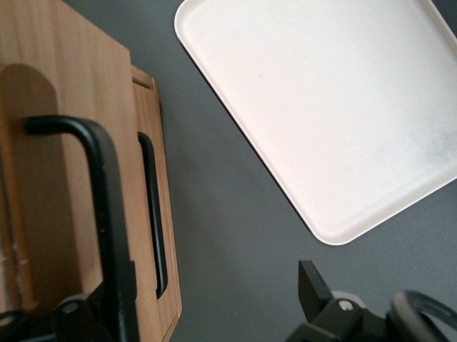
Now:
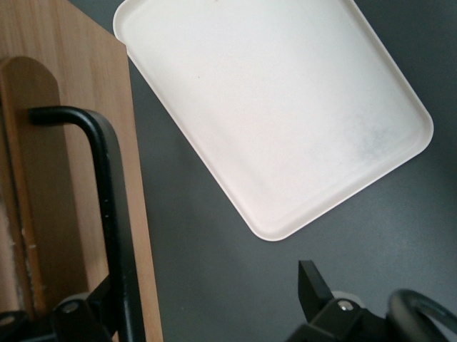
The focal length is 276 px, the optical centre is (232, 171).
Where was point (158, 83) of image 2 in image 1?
[219, 82]
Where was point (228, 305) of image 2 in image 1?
[284, 311]
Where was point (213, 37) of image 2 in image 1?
[277, 35]
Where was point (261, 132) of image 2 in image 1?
[325, 133]
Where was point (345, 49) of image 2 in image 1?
[416, 48]
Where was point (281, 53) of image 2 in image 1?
[348, 52]
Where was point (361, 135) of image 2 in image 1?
[430, 137]
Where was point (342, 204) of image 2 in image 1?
[408, 207]
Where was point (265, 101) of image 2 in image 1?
[330, 101]
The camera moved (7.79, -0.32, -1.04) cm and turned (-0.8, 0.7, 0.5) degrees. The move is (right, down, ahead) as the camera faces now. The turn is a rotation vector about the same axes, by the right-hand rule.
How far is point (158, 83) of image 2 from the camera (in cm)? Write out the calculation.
In image 1: (219, 82)
Lens distortion: small
Without the rotation = (219, 82) rotated by (0.8, -0.7, -0.5) degrees = (215, 78)
Shift in x = 215 - 158 = 57 px
Pixels from centre = 215 - 232 = -17 px
Depth = (focal length * move right - pixels from centre * move ahead) / shift = (276 * 7.79 - (-17) * (-1.04)) / 57 = (2150.04 - 17.68) / 57 = 2132.36 / 57 = 37.4 cm
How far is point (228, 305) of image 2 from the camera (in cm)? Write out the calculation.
In image 1: (284, 311)
Lens distortion: small
Without the rotation = (284, 311) rotated by (0.8, -0.7, -0.5) degrees = (281, 305)
Shift in x = 281 - 228 = 53 px
Pixels from centre = 281 - 232 = 49 px
Depth = (focal length * move right - pixels from centre * move ahead) / shift = (276 * 7.79 - 49 * (-1.04)) / 53 = (2150.04 - (-50.96)) / 53 = 2201 / 53 = 41.5 cm
